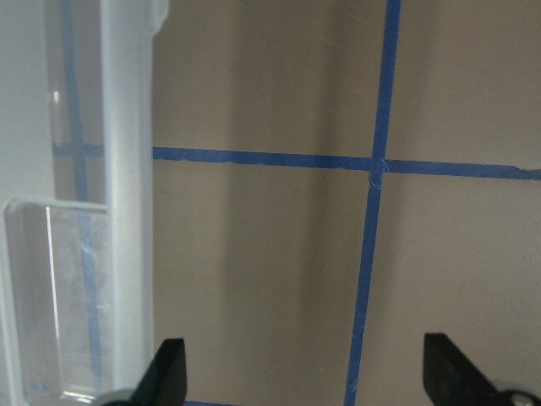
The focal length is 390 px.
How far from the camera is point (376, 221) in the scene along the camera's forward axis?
0.31 m

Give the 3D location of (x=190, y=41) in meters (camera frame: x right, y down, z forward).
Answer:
(-0.060, -0.119, 0.289)

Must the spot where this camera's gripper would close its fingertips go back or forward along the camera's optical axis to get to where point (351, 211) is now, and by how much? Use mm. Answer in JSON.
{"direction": "forward", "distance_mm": 154}

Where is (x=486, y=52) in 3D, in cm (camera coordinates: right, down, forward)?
(15.2, -10.6, 27.7)

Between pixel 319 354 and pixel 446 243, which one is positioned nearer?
pixel 446 243

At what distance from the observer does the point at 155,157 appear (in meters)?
0.31

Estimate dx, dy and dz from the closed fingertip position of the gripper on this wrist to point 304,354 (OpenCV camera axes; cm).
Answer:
(1.7, 7.8, 19.0)

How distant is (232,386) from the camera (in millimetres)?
365

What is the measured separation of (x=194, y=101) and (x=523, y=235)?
0.910 ft

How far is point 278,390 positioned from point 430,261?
0.592ft

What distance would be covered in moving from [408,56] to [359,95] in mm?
43

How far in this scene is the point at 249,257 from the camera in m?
0.33

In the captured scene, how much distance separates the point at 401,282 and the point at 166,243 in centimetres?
19.8

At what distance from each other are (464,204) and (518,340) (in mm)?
133

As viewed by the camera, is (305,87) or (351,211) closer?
(305,87)

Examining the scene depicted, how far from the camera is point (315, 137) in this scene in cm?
30.1

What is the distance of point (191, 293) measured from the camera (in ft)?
1.12

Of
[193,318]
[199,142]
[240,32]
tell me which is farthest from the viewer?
[193,318]

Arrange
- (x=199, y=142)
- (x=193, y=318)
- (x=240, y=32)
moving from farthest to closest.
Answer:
1. (x=193, y=318)
2. (x=199, y=142)
3. (x=240, y=32)

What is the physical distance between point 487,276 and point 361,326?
0.11 metres

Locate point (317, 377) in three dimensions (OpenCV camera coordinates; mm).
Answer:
(41, 158, 356)

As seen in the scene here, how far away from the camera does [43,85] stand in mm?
304

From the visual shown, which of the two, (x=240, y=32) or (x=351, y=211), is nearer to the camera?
(x=240, y=32)

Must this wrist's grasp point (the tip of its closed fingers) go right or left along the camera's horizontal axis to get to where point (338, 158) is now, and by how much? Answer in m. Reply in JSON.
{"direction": "right", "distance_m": 0.039}

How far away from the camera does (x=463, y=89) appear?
0.28 meters

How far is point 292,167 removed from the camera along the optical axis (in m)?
0.31

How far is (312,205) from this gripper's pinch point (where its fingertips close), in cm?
16.6
